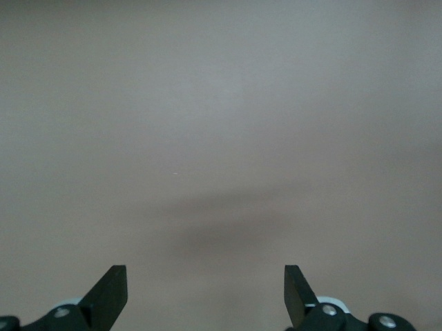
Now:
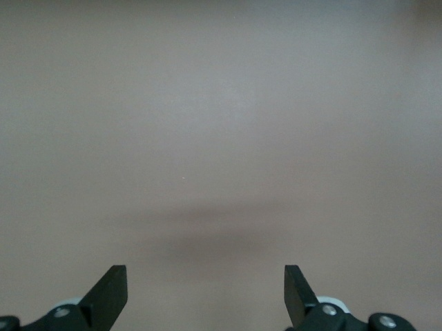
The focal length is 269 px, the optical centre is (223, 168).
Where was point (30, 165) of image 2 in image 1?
[27, 175]
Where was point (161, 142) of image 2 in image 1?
[153, 138]
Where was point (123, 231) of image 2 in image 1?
[125, 232]
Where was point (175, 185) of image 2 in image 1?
[172, 182]
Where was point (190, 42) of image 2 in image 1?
[171, 29]
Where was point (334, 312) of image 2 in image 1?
on the gripper
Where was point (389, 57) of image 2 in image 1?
[392, 17]
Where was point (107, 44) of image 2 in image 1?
[85, 42]
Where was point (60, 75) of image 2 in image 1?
[43, 81]
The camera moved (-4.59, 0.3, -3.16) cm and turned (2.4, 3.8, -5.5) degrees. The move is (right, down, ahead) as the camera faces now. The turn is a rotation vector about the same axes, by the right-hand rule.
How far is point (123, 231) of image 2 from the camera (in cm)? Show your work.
Match in image 1: (125, 232)
Lens distortion: small
Without the rotation = (125, 232) rotated by (-2.4, -3.8, 5.5) degrees = (97, 235)
Disparity in x = 97 - 123 = -26 px
Pixels from centre = 97 - 223 = -126 px
Depth = (focal length · move right - pixels from centre · move ahead) / disparity = (269 · (-4.59) - (-126) · (-3.16)) / (-26) = (-1234.71 - 398.16) / (-26) = -1632.87 / (-26) = 62.8 cm
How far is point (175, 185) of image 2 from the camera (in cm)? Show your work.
Match in image 1: (172, 182)
Lens distortion: small
Without the rotation = (172, 182) rotated by (-2.4, -3.8, 5.5) degrees = (151, 188)
Disparity in x = 151 - 175 = -24 px
Pixels from centre = 151 - 223 = -72 px
Depth = (focal length · move right - pixels from centre · move ahead) / disparity = (269 · (-4.59) - (-72) · (-3.16)) / (-24) = (-1234.71 - 227.52) / (-24) = -1462.23 / (-24) = 60.9 cm
